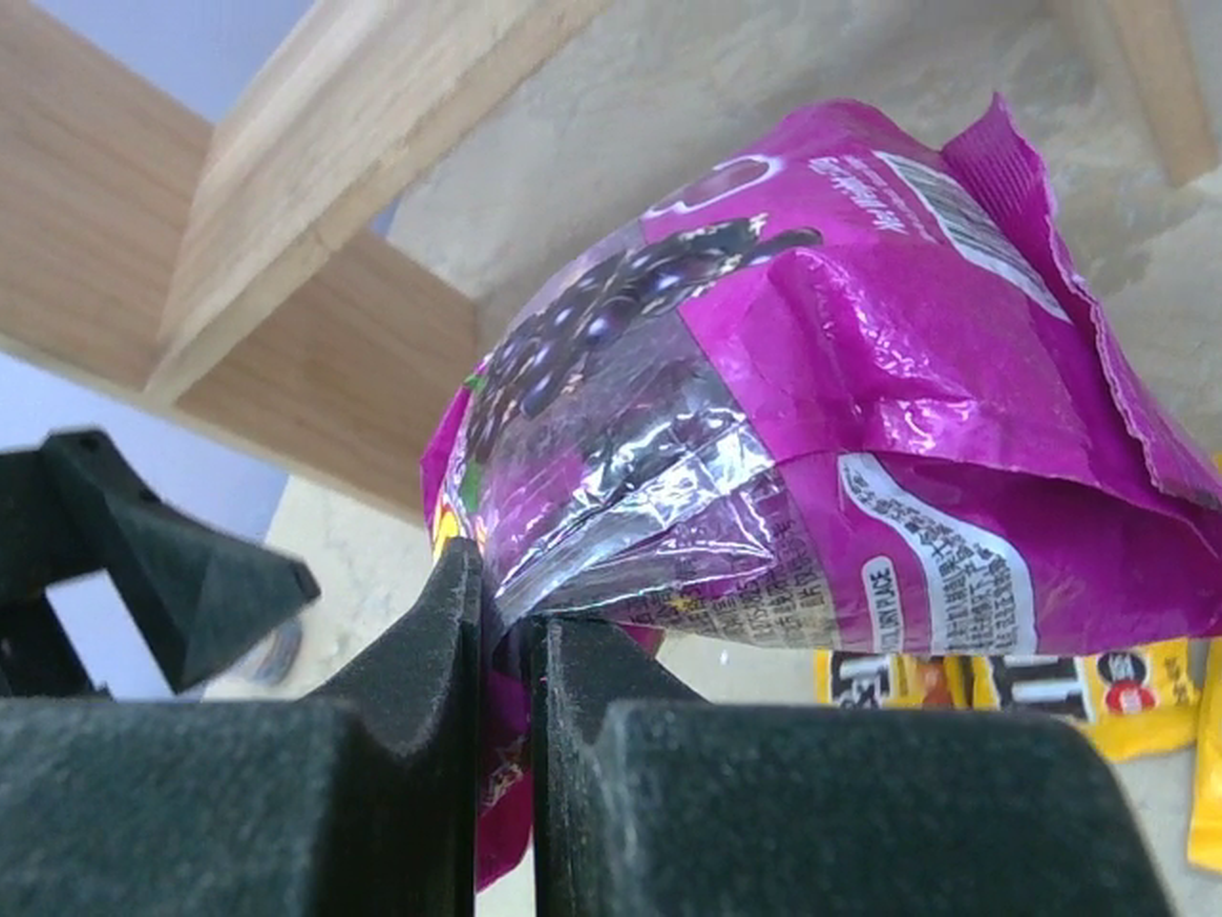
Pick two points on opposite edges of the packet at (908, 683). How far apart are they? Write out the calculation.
Physical size ≈ 5.4 cm
Endpoints: (816, 677), (963, 687)
Size in the image = √((963 - 816)² + (687 - 677)²) = 147 px
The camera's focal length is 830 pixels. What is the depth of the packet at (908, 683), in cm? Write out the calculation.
Depth = focal length · physical size / size in the image = 830 · 5.4 / 147 = 30.5 cm
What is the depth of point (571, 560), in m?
0.11
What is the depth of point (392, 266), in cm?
56.1
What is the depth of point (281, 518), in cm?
71.6
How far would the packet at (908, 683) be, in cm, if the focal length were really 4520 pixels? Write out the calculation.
Depth = focal length · physical size / size in the image = 4520 · 5.4 / 147 = 166.0 cm
